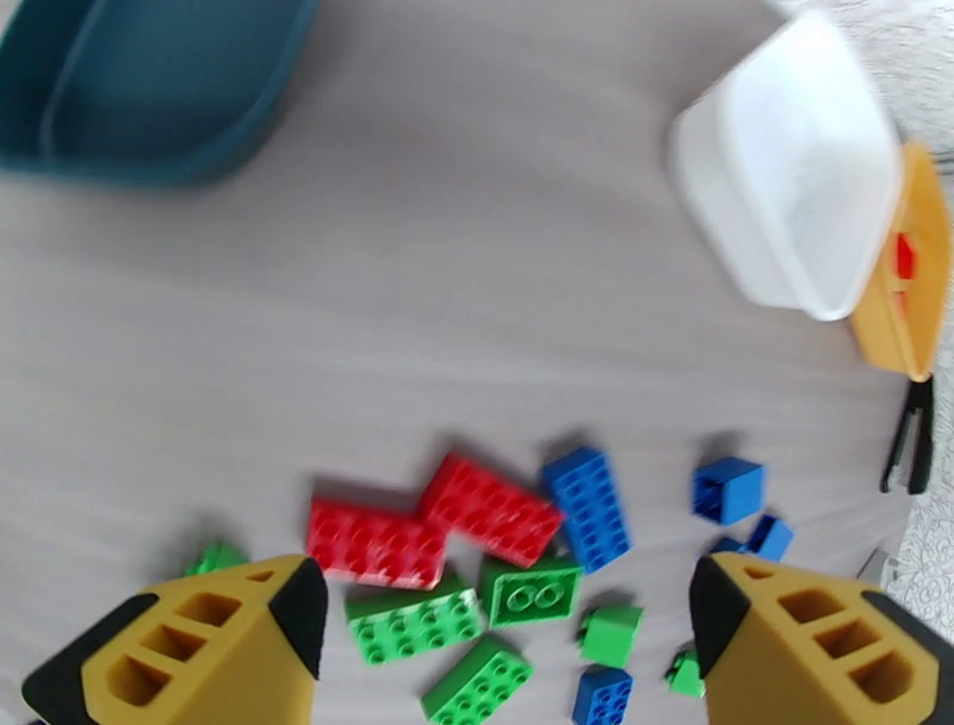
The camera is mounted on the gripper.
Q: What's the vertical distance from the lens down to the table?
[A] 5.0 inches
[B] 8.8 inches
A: B
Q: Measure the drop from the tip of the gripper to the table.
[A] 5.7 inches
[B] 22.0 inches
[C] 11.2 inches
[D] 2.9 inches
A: A
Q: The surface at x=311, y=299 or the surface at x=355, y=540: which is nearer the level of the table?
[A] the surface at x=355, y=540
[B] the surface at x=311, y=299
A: B
